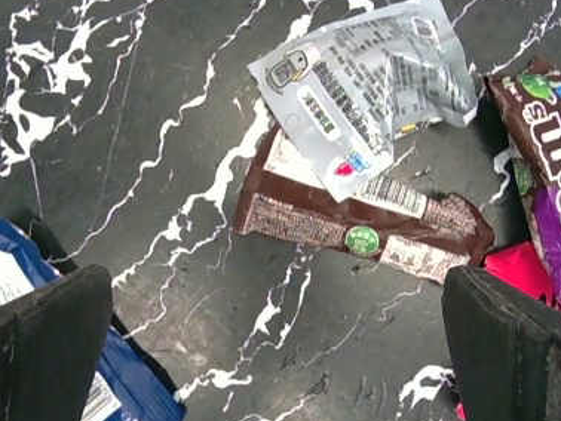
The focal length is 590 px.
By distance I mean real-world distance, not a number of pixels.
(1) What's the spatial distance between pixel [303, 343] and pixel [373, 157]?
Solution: It's about 104 millimeters.
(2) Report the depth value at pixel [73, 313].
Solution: Roughly 125 millimeters.
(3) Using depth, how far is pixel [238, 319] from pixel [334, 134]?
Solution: It comes to 108 millimeters.
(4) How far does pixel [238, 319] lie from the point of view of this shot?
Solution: Approximately 305 millimeters.
